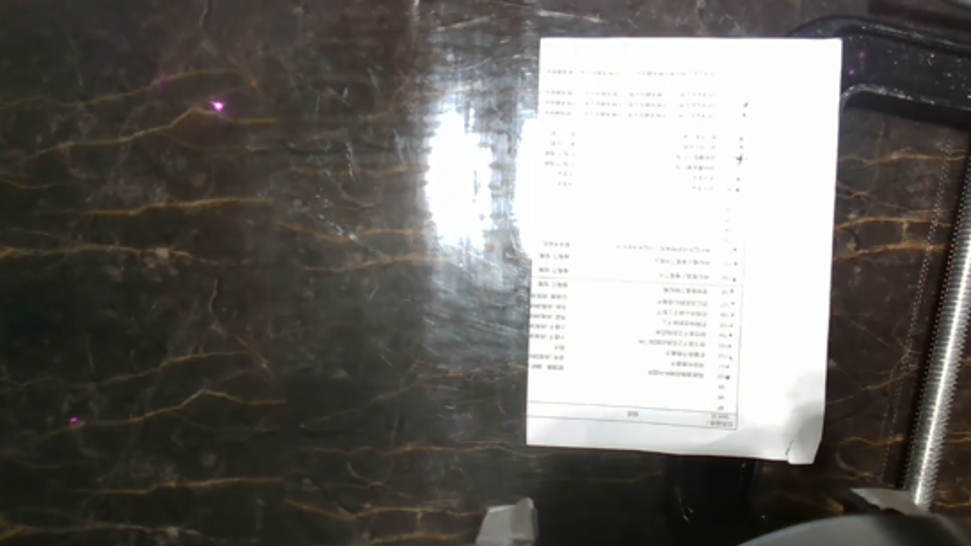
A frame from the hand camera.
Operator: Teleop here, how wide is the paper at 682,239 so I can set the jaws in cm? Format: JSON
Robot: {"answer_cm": 15.6}
